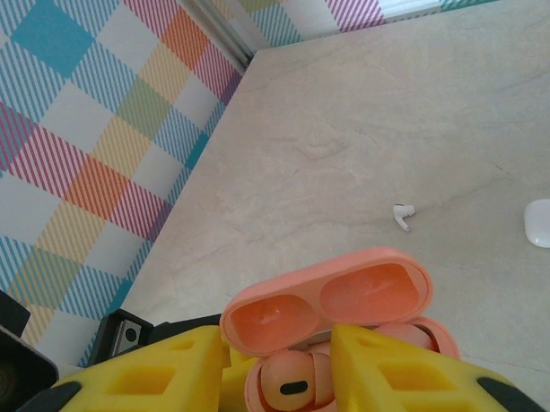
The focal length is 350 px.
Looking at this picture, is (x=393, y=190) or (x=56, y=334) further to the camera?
(x=56, y=334)

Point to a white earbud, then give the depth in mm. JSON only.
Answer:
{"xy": [403, 213], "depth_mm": 397}

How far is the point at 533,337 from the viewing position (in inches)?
11.42

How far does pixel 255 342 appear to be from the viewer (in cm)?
10.5

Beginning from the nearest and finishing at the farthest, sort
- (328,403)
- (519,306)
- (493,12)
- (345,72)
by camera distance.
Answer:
(328,403), (519,306), (493,12), (345,72)

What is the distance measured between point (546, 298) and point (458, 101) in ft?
0.811

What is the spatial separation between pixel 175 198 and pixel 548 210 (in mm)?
628

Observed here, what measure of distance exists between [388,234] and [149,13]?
1.935 feet

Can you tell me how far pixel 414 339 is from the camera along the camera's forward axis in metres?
0.090

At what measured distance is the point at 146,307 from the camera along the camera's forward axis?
584 mm

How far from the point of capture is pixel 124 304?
61.9 cm

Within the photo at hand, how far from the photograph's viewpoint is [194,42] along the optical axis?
73.4 centimetres

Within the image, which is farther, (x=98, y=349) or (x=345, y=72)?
(x=345, y=72)

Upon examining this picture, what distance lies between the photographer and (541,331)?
28.9 cm

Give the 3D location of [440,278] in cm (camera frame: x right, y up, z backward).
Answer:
(16.6, -7.2, -35.1)

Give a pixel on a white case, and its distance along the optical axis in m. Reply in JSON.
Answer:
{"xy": [544, 224], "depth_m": 0.308}

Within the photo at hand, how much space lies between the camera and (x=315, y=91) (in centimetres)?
59.7

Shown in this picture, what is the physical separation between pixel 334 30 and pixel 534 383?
1.976ft

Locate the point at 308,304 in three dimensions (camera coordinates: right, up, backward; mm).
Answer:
(9, -28, -100)
